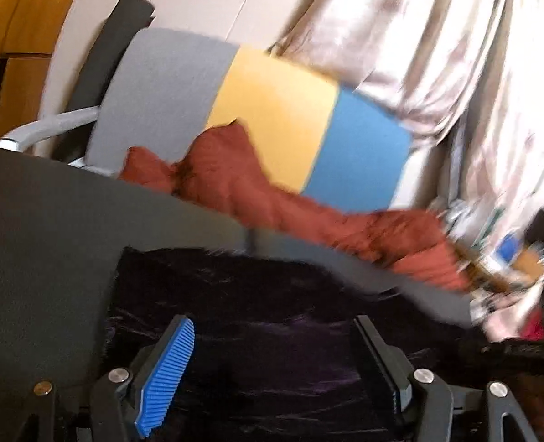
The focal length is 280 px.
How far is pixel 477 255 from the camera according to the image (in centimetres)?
116.7

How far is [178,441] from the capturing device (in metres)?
0.11

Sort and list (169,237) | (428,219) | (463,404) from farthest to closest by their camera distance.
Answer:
(428,219) → (169,237) → (463,404)

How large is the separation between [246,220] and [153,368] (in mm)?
505

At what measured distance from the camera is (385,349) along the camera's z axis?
0.08 metres

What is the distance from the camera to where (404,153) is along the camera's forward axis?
3.417ft

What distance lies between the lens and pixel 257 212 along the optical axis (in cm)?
58.2

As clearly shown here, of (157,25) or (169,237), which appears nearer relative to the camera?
(169,237)

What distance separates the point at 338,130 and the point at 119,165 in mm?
765

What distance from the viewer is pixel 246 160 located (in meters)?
0.70

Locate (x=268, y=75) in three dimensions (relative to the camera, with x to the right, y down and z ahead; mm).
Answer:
(-10, -497, 866)

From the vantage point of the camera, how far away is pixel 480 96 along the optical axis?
104.4cm

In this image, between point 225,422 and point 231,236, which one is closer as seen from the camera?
point 225,422

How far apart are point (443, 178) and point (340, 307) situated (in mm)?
1300

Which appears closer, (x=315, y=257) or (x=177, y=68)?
(x=315, y=257)

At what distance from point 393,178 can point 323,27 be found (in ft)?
2.19

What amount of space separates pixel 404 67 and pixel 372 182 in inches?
20.51

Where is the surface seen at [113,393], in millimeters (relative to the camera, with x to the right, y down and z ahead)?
(-44, 47, 58)

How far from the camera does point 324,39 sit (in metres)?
0.91

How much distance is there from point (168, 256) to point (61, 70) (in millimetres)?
1335

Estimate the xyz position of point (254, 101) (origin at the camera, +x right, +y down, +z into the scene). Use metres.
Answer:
(-0.056, -0.398, 0.868)

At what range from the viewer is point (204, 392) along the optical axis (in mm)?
137

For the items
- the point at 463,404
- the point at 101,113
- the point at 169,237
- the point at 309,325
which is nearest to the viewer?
the point at 463,404
